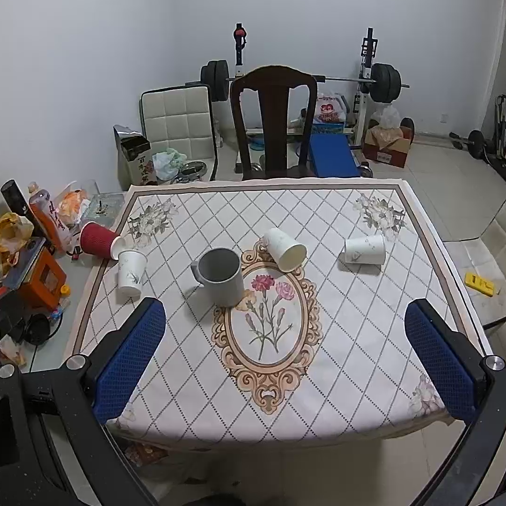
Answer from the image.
To pick up the grey mug at (217, 270), how wide is it across?
[A] 7.2 inches [B] 3.3 inches
Answer: B
how long is the white paper cup at (285, 249)
[A] 6.9 inches [B] 4.1 inches
Answer: B
What gripper opening do I need for the white paper cup at (285, 249)?
[A] 1.6 inches [B] 2.4 inches
Answer: B
Which is at a greater distance from the camera, the red paper cup at (98, 240) or the diamond-pattern cloth at (360, 386)?
[A] the red paper cup [B] the diamond-pattern cloth
Answer: A
How far does the grey mug at (217, 270) lie from the point of view of this shot?
[A] 22.0 inches [B] 39.9 inches
Answer: A
Give me a length estimate for the grey mug at (217, 270).
[A] 4.6 inches [B] 7.1 inches
Answer: A
